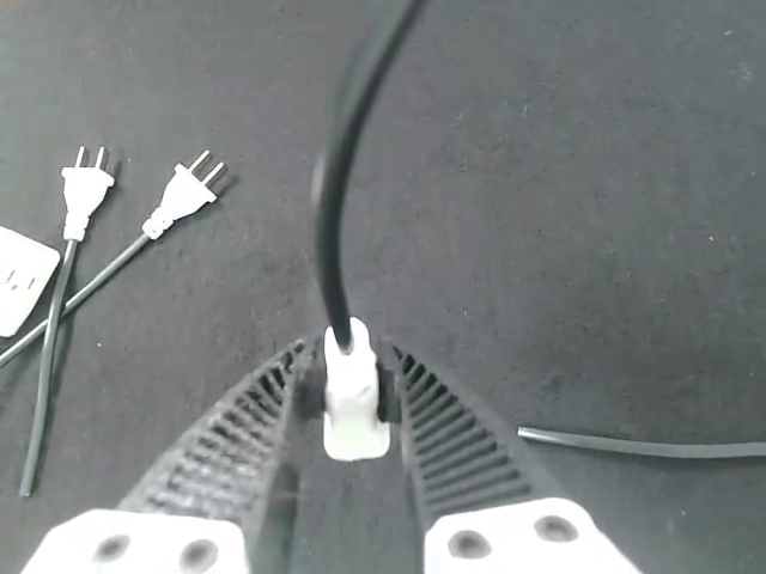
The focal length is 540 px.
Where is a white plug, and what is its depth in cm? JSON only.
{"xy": [357, 435], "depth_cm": 13.0}
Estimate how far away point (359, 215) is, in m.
0.259
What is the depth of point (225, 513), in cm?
8.2
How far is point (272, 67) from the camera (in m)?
0.299
